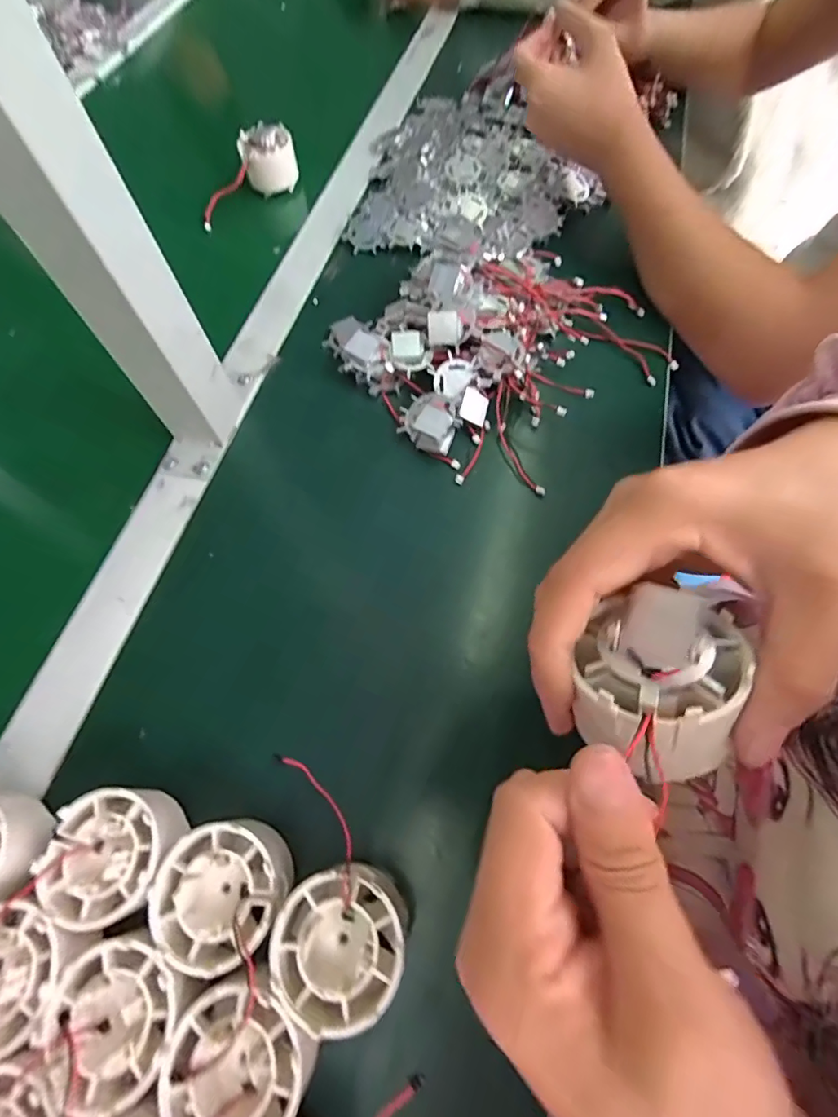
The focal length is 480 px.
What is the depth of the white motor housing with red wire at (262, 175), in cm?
47.6
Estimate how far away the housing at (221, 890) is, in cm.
21.1
